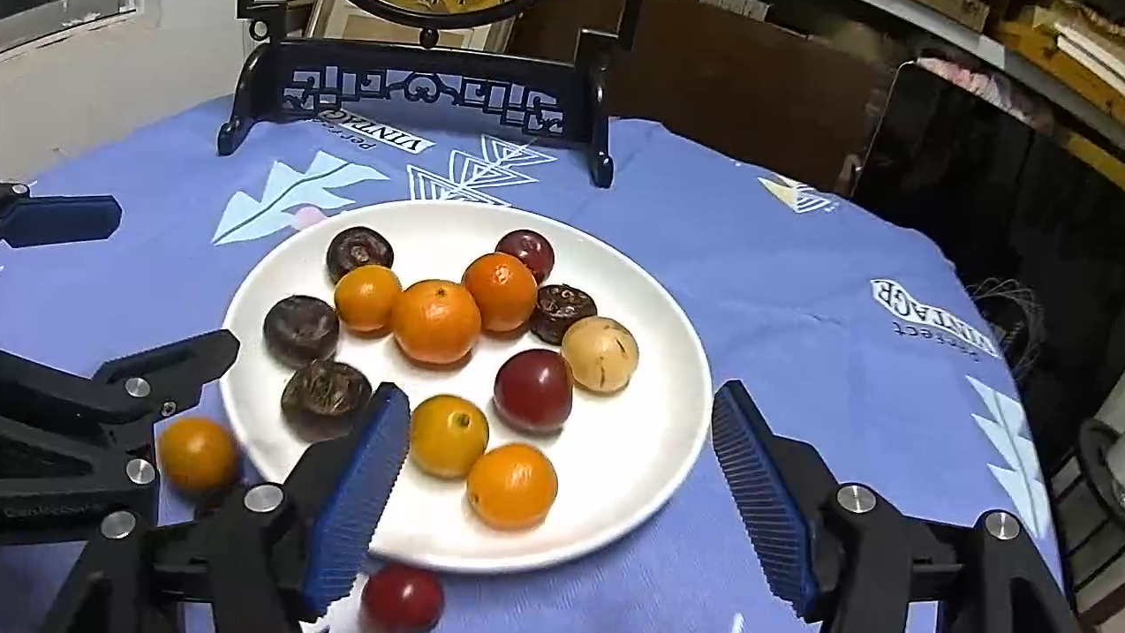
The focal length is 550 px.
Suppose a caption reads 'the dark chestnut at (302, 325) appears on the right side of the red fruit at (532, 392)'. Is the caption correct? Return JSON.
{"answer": "no"}
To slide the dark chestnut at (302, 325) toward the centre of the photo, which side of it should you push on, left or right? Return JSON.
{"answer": "left"}
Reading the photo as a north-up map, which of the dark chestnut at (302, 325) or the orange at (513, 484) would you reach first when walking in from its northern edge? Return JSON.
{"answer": "the dark chestnut"}
